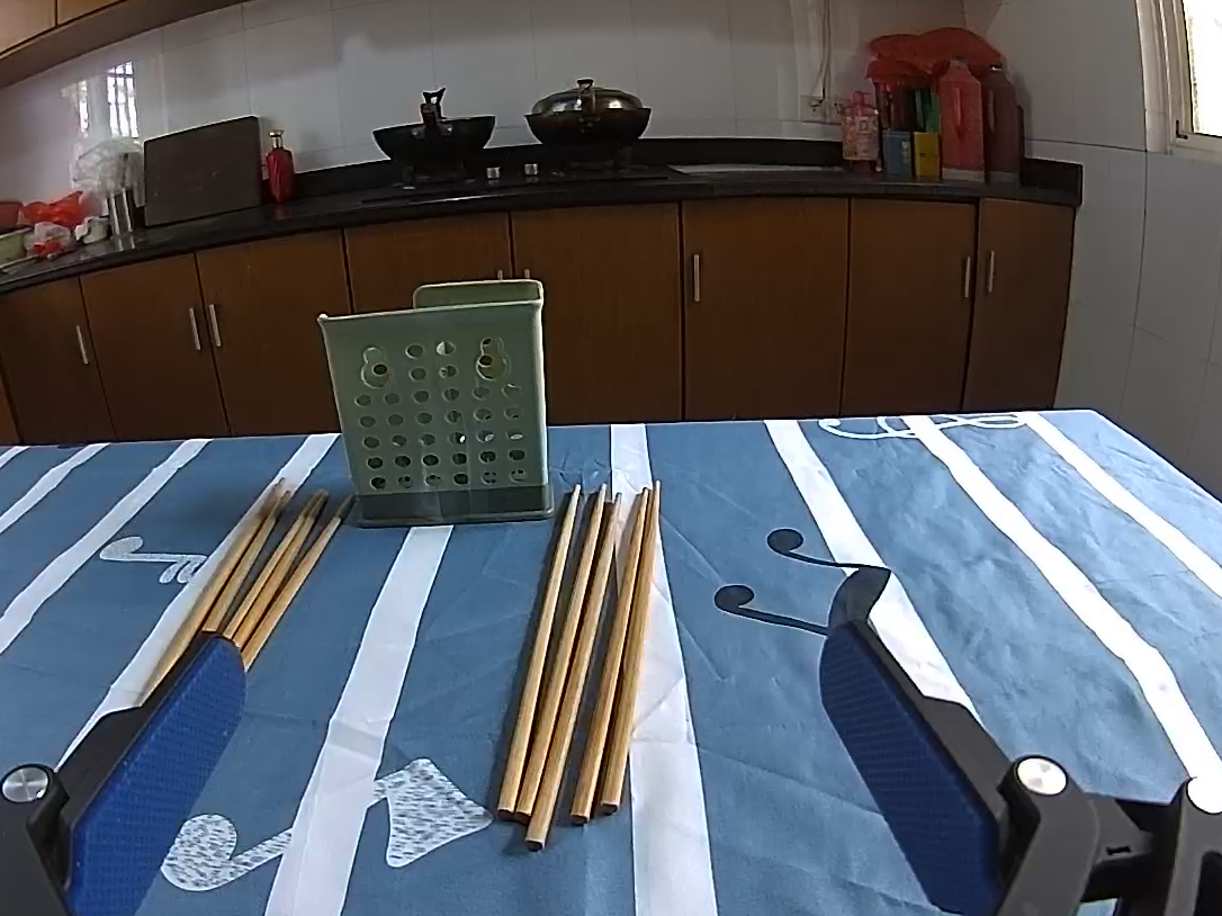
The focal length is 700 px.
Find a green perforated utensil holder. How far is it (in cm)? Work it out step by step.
Location: (438, 386)
Opposite edges: (338, 410), (544, 397)
Size in the image = √((544 - 338)² + (410 - 397)²) = 206 px
True size ≈ 12.3 cm
Distance from the camera = focal length · true size / size in the image = 700 · 12.3 / 206 = 41.8 cm
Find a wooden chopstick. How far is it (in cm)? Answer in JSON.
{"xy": [557, 564], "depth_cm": 37.6}
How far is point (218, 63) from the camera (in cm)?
176.2
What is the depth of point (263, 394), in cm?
158.3
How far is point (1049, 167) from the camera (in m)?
1.433
